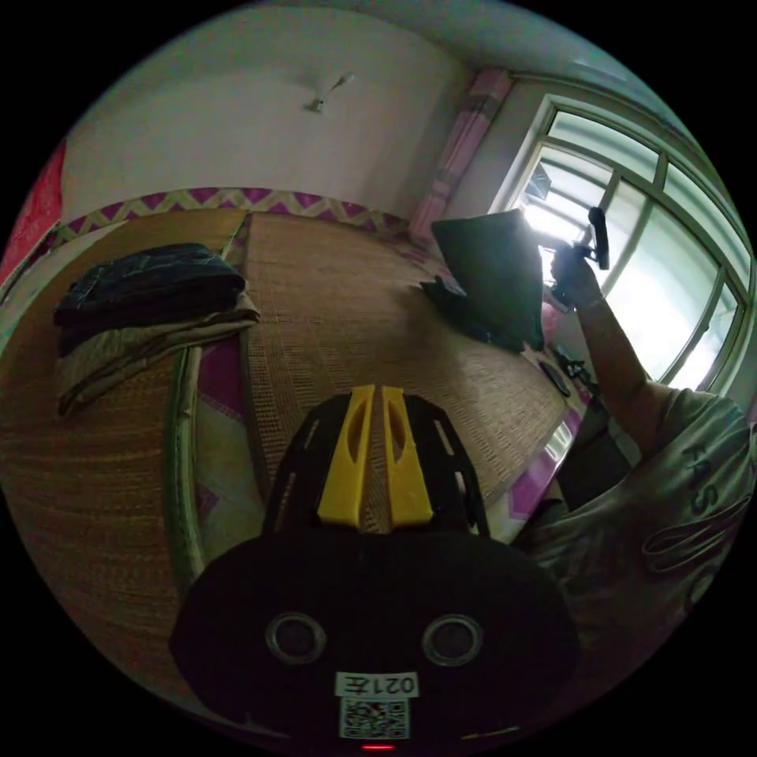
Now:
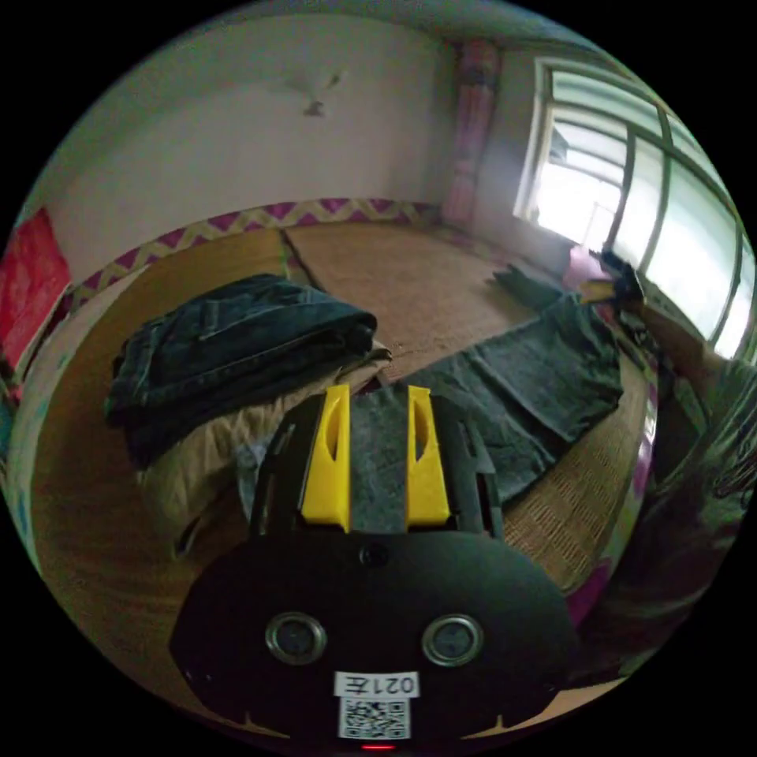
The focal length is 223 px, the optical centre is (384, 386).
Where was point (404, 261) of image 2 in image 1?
[338, 258]
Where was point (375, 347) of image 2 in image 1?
[244, 307]
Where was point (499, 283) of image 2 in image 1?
[423, 291]
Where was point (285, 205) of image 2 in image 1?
[261, 191]
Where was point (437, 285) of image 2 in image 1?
[352, 280]
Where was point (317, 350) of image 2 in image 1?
[191, 297]
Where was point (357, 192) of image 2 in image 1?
[332, 193]
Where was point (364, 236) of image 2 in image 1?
[318, 233]
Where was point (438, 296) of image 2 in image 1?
[345, 288]
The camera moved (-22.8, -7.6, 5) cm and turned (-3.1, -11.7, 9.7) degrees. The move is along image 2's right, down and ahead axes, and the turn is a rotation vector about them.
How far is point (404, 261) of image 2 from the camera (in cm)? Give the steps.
Match in image 1: (338, 258)
Lens distortion: too large to triangulate
Depth by eye ≈ 92.5 cm
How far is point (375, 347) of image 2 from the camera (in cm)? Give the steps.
Match in image 1: (244, 307)
Lens distortion: too large to triangulate
Depth by eye ≈ 41.6 cm
